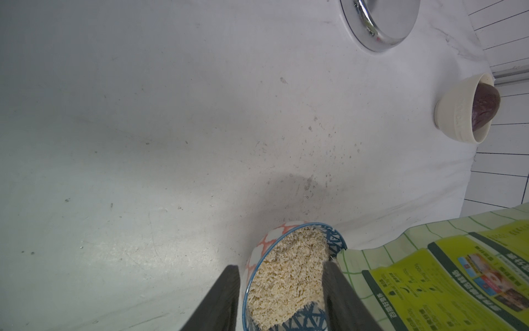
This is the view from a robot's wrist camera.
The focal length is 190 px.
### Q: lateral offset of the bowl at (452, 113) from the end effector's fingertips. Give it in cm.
right 31.0 centimetres

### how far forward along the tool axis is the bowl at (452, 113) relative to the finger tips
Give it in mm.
approximately 263 millimetres

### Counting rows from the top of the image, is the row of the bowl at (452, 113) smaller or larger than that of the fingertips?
smaller

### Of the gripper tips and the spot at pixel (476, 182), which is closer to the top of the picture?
the spot at pixel (476, 182)

